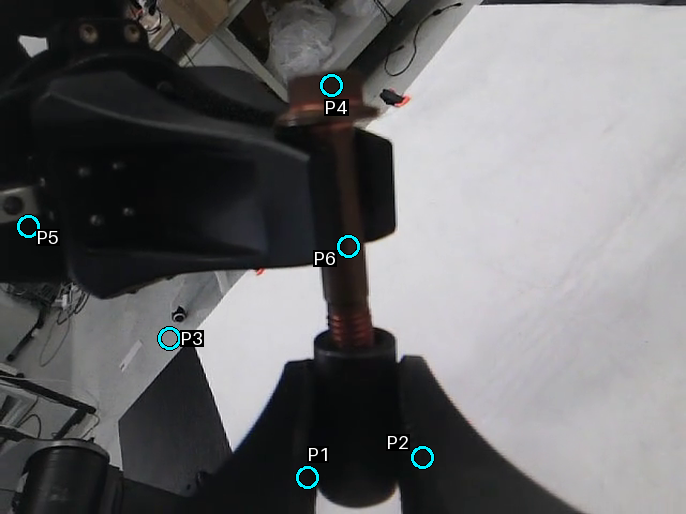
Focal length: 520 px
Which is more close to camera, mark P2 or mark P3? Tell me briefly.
Mark P2, by the look of it.
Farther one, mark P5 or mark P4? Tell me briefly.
That would be mark P5.
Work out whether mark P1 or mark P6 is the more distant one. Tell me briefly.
Mark P6, by depth.
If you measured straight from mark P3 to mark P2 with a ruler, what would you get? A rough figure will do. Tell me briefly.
roughly 260 cm
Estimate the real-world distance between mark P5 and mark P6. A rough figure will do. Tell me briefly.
It comes to 8 cm.
